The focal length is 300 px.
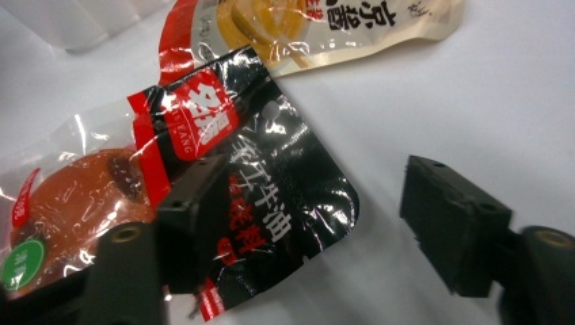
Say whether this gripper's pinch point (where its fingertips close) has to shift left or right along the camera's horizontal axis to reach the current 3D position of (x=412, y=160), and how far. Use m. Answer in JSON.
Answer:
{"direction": "right", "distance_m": 0.030}

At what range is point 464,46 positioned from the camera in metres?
0.142

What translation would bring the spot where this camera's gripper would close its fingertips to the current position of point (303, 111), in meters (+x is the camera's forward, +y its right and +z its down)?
(0.029, -0.001, -0.033)

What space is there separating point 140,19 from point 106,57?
37 millimetres

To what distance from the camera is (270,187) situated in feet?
0.353

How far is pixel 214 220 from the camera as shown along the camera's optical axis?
8.1cm

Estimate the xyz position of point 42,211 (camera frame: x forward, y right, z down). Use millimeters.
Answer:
(111, -93, 19)

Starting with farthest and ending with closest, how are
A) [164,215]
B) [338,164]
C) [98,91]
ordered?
[98,91] → [338,164] → [164,215]

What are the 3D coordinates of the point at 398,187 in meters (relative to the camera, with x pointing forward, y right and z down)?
(0.115, 0.044, 0.010)

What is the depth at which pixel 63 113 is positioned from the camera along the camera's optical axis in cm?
17.5

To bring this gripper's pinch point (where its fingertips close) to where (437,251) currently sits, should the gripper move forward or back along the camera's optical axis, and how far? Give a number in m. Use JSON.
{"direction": "back", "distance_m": 0.036}

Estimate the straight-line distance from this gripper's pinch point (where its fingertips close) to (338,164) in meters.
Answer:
0.019

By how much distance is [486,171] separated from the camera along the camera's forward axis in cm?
11.1

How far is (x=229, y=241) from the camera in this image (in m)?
0.104

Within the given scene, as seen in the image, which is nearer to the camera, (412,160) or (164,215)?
(164,215)

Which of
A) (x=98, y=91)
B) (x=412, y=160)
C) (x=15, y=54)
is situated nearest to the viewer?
(x=412, y=160)

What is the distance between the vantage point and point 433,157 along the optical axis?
11.8 cm

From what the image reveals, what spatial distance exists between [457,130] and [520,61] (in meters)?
0.049

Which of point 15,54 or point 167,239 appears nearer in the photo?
point 167,239

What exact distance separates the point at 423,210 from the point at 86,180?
124 millimetres

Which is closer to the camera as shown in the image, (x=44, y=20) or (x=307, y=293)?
(x=307, y=293)

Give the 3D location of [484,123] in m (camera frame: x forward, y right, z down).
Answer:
(0.121, 0.082, -0.016)

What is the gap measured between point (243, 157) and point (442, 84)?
0.316ft

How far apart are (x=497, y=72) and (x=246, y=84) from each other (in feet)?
0.371

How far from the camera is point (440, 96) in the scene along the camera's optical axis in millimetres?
131

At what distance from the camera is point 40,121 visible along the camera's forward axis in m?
0.175
